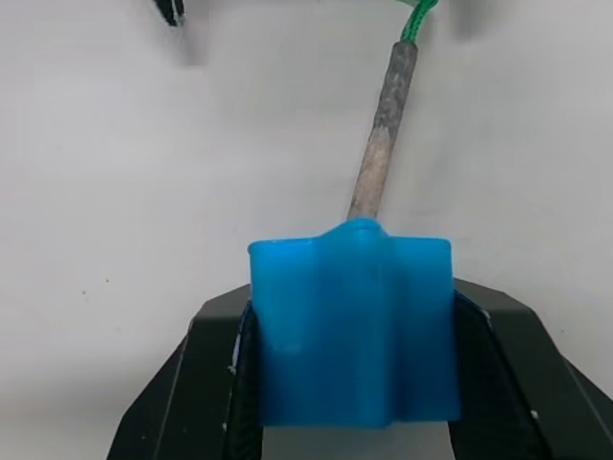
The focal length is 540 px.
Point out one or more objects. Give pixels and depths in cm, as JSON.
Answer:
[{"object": "blue block", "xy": [354, 329], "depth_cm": 7.7}]

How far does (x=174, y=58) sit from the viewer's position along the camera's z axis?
0.382 ft

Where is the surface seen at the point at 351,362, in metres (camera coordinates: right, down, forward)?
(0.006, 0.019, 0.076)

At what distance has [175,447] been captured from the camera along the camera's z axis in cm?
5.9

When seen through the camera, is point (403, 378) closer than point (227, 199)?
Yes

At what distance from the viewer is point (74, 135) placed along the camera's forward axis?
0.111 meters

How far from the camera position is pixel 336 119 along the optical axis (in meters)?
0.112

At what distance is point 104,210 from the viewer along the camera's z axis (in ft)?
0.349

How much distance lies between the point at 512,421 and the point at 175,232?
7.0 cm

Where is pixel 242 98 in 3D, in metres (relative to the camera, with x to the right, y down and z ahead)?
(-0.014, -0.028, 0.114)

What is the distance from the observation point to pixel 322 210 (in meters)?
0.106

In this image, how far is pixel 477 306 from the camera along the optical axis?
0.251 ft

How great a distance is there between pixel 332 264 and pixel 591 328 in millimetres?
58

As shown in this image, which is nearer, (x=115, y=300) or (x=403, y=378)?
(x=403, y=378)

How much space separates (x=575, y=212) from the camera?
109 millimetres

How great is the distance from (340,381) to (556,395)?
2.8 centimetres

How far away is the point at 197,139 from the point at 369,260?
51 mm
